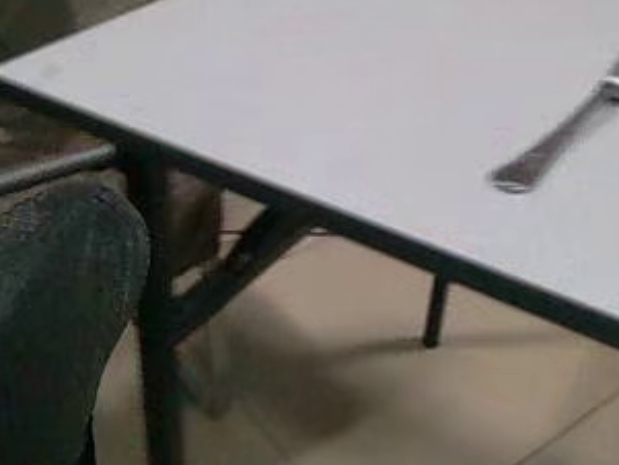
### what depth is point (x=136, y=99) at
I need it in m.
0.472 meters.

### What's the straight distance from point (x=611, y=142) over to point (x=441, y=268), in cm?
13.4 centimeters.

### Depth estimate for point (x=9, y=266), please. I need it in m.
0.075 meters.

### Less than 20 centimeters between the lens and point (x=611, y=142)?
No.

